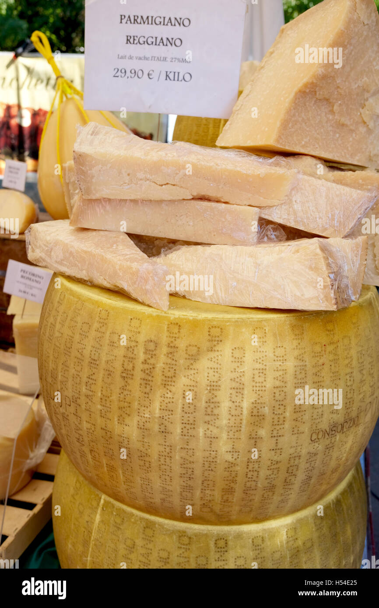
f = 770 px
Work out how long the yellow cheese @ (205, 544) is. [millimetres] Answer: 401 millimetres
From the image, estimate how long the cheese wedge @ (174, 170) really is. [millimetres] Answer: 269 millimetres
